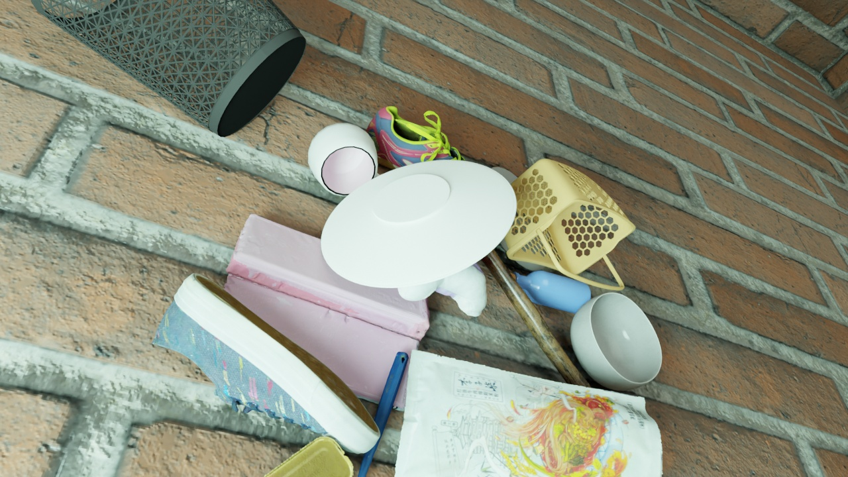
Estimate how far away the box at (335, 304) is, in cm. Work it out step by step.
Edges: (237, 241), (417, 347)
True size ≈ 23.1 cm
Size in the image = √((417 − 237)² + (347 − 241)²) = 209 px
Focal length ≈ 610 px
Distance from the camera = focal length × true size / size in the image = 610 × 23.1 / 209 = 67.4 cm
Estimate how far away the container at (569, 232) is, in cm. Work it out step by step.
Edges: (511, 185), (635, 226)
True size ≈ 18.1 cm
Size in the image = √((635 − 511)² + (226 − 185)²) = 131 px
Distance from the camera = focal length × true size / size in the image = 610 × 18.1 / 131 = 84.3 cm
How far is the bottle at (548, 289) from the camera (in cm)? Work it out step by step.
Edges: (515, 278), (591, 298)
True size ≈ 11.1 cm
Size in the image = √((591 − 515)² + (298 − 278)²) = 79 px
Distance from the camera = focal length × true size / size in the image = 610 × 11.1 / 79 = 85.7 cm
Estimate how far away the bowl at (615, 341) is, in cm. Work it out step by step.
Edges: (615, 292), (615, 390)
True size ≈ 13.6 cm
Size in the image = 390 − 292 = 98 px
Distance from the camera = focal length × true size / size in the image = 610 × 13.6 / 98 = 84.7 cm
